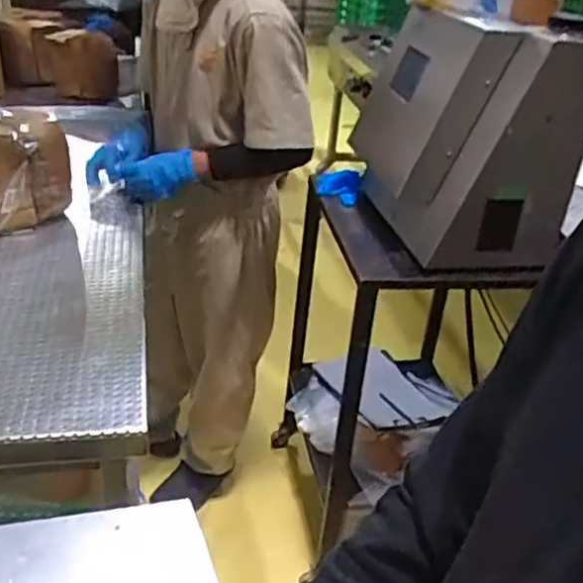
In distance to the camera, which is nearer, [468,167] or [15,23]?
[468,167]

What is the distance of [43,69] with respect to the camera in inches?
82.42

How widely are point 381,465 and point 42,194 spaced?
884 mm

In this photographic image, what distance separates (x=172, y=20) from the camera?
114.9 centimetres

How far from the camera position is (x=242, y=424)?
6.119 feet

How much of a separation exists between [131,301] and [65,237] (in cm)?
22.6

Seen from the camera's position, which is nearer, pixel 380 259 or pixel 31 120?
pixel 31 120

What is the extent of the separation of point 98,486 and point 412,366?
0.853 m

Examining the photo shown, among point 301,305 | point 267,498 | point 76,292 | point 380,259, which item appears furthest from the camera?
point 267,498

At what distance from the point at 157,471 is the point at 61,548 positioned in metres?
1.111

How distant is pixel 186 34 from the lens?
117.8 cm

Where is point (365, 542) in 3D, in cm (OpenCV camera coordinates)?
(4.6, 15.4, 43.2)

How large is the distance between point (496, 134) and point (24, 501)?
1.325 m

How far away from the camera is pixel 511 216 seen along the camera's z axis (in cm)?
117.8

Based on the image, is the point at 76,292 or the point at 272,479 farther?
the point at 272,479

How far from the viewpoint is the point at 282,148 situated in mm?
1326

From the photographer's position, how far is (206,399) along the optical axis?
5.703 feet

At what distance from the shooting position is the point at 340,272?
178.1 cm

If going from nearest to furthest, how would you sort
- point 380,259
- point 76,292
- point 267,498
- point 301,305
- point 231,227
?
point 76,292 → point 380,259 → point 231,227 → point 301,305 → point 267,498

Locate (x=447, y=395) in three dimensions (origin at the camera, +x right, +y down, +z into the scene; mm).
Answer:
(416, 276, 1866)

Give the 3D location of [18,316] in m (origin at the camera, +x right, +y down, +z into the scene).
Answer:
(-0.385, 0.035, 0.990)

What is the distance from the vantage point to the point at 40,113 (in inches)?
44.88

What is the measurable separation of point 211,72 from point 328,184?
38.2 centimetres
